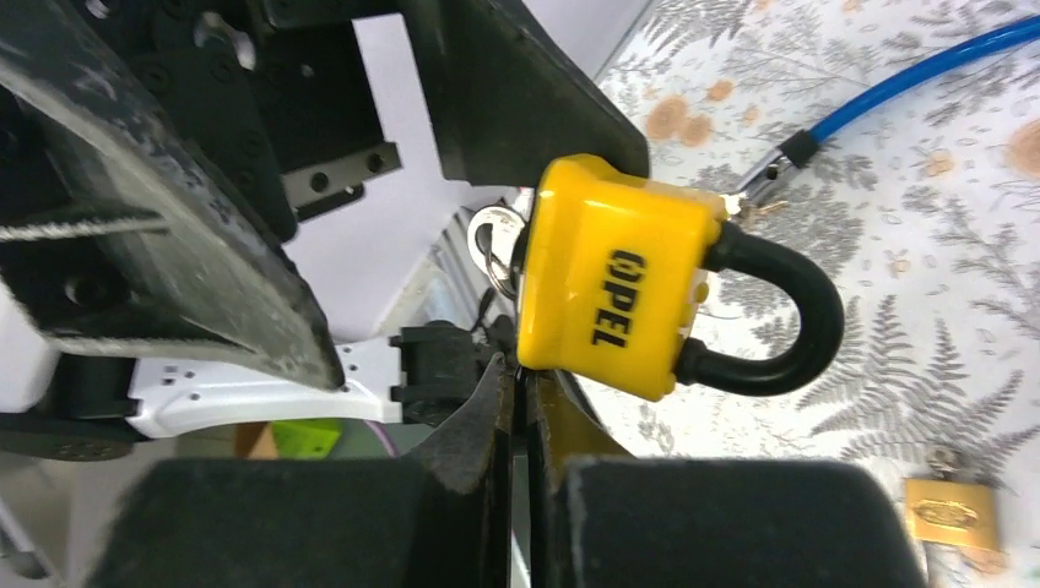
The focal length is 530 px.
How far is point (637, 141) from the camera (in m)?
0.123
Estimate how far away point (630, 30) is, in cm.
58.4
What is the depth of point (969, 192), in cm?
30.8
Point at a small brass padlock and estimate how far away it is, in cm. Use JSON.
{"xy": [947, 507], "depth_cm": 27.1}
